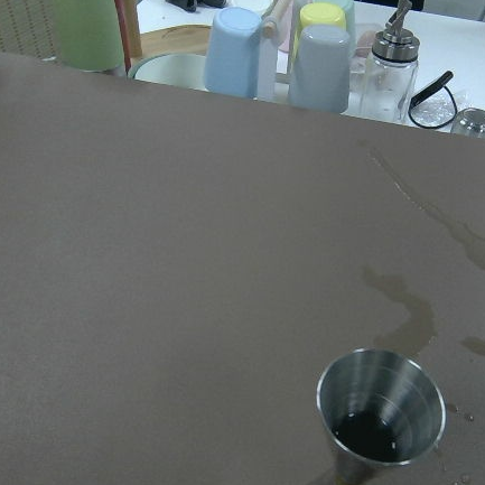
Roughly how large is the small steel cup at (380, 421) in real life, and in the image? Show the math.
Physical size ≈ 4.8 cm
Edges: (350, 352), (400, 465)
Size in the image = sqrt((400 - 350)^2 + (465 - 352)^2) = 124 px
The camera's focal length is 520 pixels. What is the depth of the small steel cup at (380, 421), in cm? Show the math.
Depth = focal length * physical size / size in the image = 520 * 4.8 / 124 = 20.1 cm
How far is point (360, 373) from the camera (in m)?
0.210
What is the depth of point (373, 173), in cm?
49.5
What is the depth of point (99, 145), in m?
0.480
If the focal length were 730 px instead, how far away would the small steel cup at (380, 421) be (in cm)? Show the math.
Depth = focal length * physical size / size in the image = 730 * 4.8 / 124 = 28.3 cm
